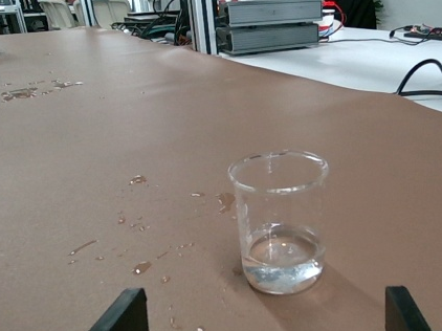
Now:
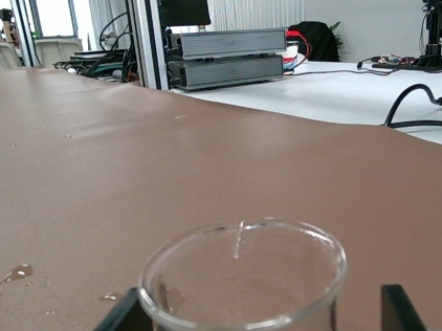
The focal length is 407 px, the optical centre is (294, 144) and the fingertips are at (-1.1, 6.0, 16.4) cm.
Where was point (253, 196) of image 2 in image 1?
[286, 142]
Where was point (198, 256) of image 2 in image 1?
[250, 170]
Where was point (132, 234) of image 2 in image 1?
[203, 162]
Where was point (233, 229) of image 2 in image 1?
[266, 157]
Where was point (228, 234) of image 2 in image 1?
[264, 159]
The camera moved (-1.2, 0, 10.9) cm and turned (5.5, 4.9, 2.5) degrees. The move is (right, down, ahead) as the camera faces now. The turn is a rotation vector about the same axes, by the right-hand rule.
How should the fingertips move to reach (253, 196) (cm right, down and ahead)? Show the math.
In image 1: (286, 142)
Lens distortion: small
Without the rotation = (286, 142) rotated by (-5.5, -4.9, -2.5) degrees = (252, 182)
Parallax in y = 182 − 196 = -14 px
Pixels from centre = 182 − 144 = 38 px
Depth = (focal length × move down − pixels from centre × move ahead) ÷ parallax = (407 × 0 − 38 × 10.9) ÷ (-14) = (0 − 414.2) ÷ (-14) = -414.2 ÷ (-14) = 29.6 cm
Right of the camera = (x − centre x) × depth ÷ focal length = (253 − 294) × 29.6 ÷ 407 = -3.0 cm
Down from the camera = (y − centre y) × depth ÷ focal length = (196 − 144) × 29.6 ÷ 407 = 3.8 cm
Offset = (right, down, depth) − fingertips = (-3.0, 3.8, 29.6) − (-1.1, 6.0, 16.4) = (-1.9, -2.2, 13.2) cm
Would the fingertips close on that exact spot? no
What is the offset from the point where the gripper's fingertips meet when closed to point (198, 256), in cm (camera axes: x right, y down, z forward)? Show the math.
In image 1: (250, 170)
Lens distortion: small
Without the rotation = (250, 170) rotated by (-5.5, -4.9, -2.5) degrees = (216, 213)
Parallax in y = 213 − 256 = -43 px
Pixels from centre = 213 − 144 = 69 px
Depth = (focal length × move down − pixels from centre × move ahead) ÷ parallax = (407 × 0 − 69 × 10.9) ÷ (-43) = (0 − 752.1) ÷ (-43) = -752.1 ÷ (-43) = 17.5 cm
Right of the camera = (x − centre x) × depth ÷ focal length = (198 − 294) × 17.5 ÷ 407 = -4.1 cm
Down from the camera = (y − centre y) × depth ÷ focal length = (256 − 144) × 17.5 ÷ 407 = 4.8 cm
Offset = (right, down, depth) − fingertips = (-4.1, 4.8, 17.5) − (-1.1, 6.0, 16.4) = (-3.0, -1.2, 1.1) cm
Would the fingertips close on that exact spot? maybe
